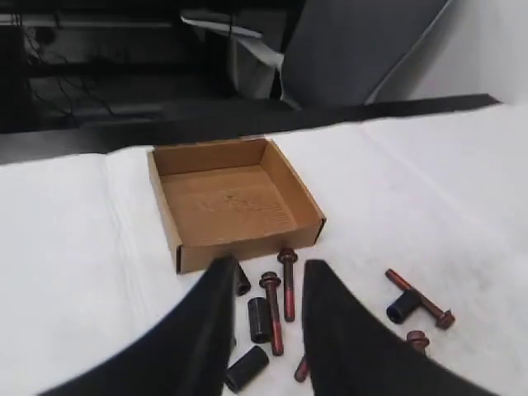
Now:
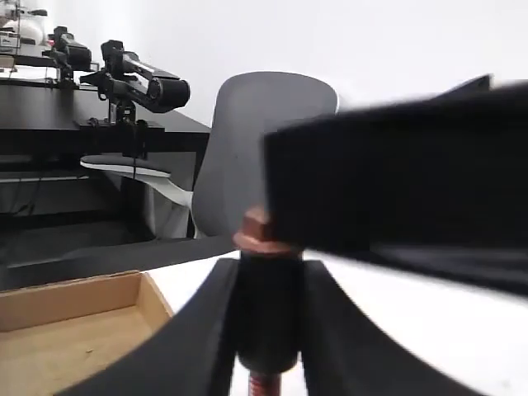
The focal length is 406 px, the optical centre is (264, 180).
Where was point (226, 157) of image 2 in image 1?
[323, 21]
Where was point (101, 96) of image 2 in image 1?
out of view
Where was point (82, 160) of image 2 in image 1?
[182, 15]
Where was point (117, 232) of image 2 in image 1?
[202, 86]
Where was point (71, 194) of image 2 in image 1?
[159, 44]
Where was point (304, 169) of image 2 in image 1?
moved
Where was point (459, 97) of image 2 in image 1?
moved
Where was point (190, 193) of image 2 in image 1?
[282, 56]
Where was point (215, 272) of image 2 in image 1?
on the gripper
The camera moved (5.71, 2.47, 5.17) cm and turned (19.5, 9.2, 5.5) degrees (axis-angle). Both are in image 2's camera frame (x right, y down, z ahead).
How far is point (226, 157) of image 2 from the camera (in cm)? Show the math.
In image 1: (323, 21)
Lens distortion: small
Corrected for the turn = (323, 21) rotated by (-19.5, -9.2, -5.5) degrees = (247, 166)
Disparity in x = 247 - 226 = 21 px
Pixels from centre = 247 - 264 = -17 px
Depth = (focal length * move right - pixels from centre * move ahead) / disparity = (406 * 5.71 - (-17) * 5.17) / 21 = (2318.26 - (-87.89)) / 21 = 2406.15 / 21 = 114.6 cm
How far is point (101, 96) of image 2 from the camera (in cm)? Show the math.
In image 1: out of view, so can't triangulate
Depth by eye ≈ 132.2 cm
